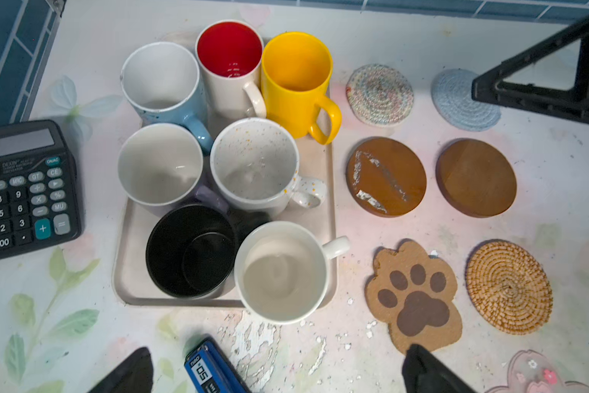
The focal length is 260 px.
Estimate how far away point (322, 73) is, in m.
0.313
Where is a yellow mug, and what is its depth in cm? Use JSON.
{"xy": [297, 76], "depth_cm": 34.4}
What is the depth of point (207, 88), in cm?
33.0
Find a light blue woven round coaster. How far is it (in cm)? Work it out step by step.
Position in the image: (455, 105)
Edge pixels: (442, 71), (483, 130)
Apparent span = sqrt((483 - 442)**2 + (130 - 71)**2) = 72 px
Physical span ~ 11.1 cm
Depth = focal length * physical span / apparent span = 260 * 11.1 / 72 = 40.1 cm
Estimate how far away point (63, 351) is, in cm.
29.1
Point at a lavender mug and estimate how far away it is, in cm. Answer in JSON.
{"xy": [159, 164], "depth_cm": 32.5}
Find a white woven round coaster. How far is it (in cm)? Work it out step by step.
Position in the image: (380, 94)
Edge pixels: (345, 89), (413, 102)
Apparent span = sqrt((413 - 345)**2 + (102 - 89)**2) = 69 px
Physical span ~ 10.9 cm
Depth = focal length * physical span / apparent span = 260 * 10.9 / 69 = 41.1 cm
